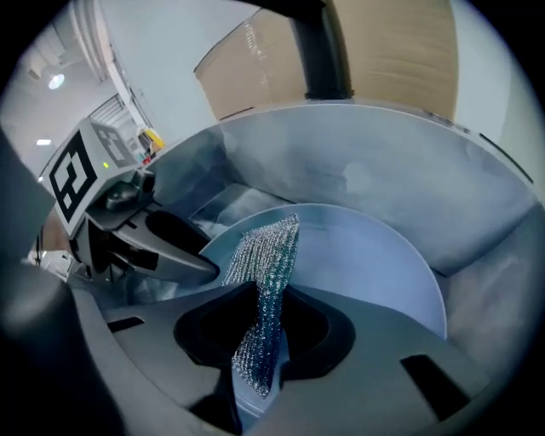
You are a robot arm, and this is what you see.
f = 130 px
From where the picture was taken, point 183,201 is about 22 centimeters away.
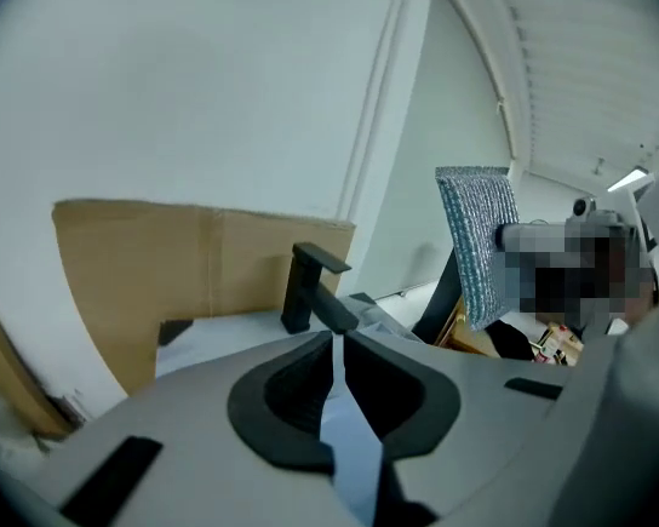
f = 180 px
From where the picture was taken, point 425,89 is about 62 centimeters away.
